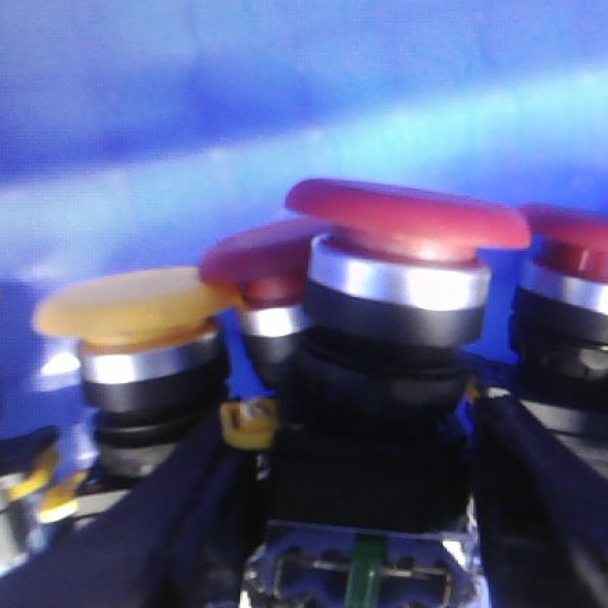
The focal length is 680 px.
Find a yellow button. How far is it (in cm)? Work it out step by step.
Location: (156, 304)
Opposite edges: (33, 321), (237, 295)
Size in the image = sqrt((237 - 33)^2 + (321 - 295)^2) = 206 px
Physical size ≈ 3.9 cm
Distance from the camera = focal length * physical size / size in the image = 680 * 3.9 / 206 = 12.9 cm
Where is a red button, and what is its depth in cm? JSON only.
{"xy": [587, 246], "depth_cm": 13.3}
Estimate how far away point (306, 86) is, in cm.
15.9
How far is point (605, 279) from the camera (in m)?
0.14
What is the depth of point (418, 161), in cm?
16.2
